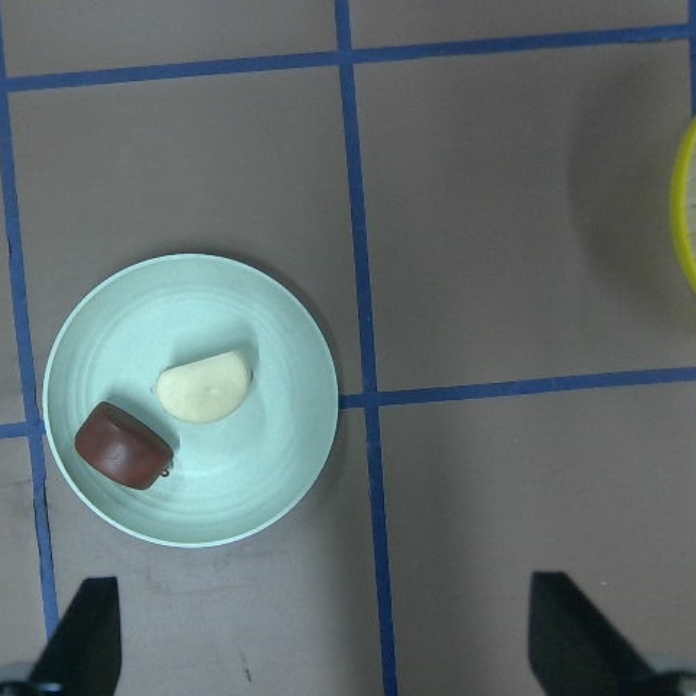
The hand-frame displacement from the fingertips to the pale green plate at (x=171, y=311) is 81 millimeters to the left, 52 millimeters up and 321 millimeters forward.
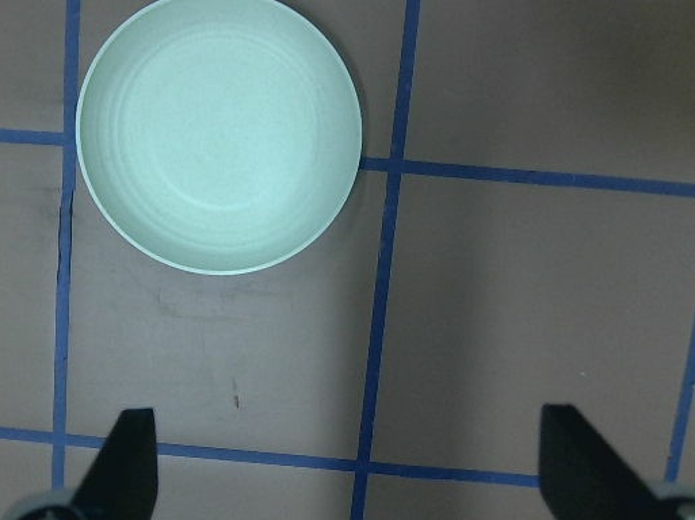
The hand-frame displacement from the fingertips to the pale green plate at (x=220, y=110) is 67 millimeters to the left, 89 millimeters up and 308 millimeters forward.
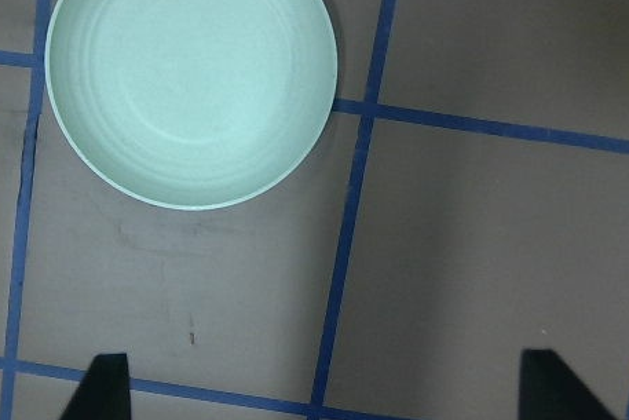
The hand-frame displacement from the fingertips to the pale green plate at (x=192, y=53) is 69 millimeters to the left, 87 millimeters up and 307 millimeters forward.
